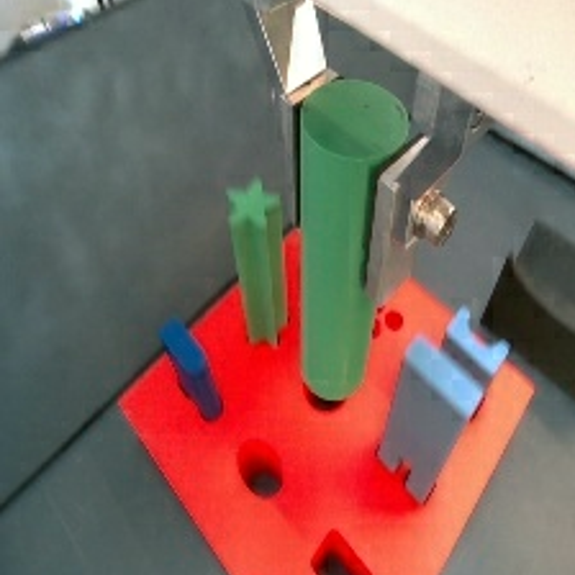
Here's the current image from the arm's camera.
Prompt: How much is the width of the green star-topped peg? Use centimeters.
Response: 3.3

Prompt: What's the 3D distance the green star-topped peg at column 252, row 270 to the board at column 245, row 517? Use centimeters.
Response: 12.5

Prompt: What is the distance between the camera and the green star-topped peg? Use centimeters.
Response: 28.1

